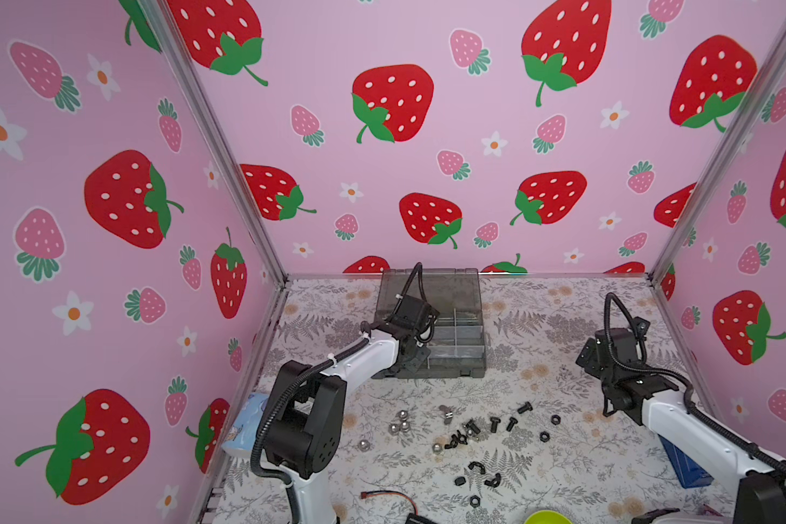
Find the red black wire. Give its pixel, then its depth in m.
(363, 495), 0.832 m
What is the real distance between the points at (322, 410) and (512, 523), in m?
0.51
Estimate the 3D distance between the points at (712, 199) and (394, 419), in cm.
98.2
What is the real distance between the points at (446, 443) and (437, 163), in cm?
67.9
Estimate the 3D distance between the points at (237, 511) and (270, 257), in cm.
68.8
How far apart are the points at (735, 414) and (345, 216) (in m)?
1.11
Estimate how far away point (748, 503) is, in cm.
43.1
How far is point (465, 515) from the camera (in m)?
0.81
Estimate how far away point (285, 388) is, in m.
0.52
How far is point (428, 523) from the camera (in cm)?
78.6
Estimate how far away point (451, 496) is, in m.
0.83
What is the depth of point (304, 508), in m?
0.58
